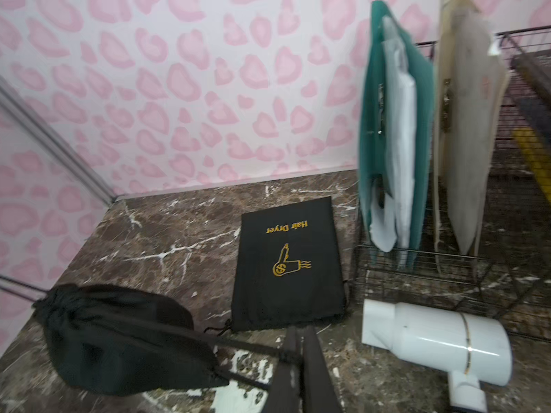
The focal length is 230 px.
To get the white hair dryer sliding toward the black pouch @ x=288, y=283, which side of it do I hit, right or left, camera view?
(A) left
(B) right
(B)
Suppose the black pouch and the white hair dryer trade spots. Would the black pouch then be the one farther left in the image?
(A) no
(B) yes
(A)
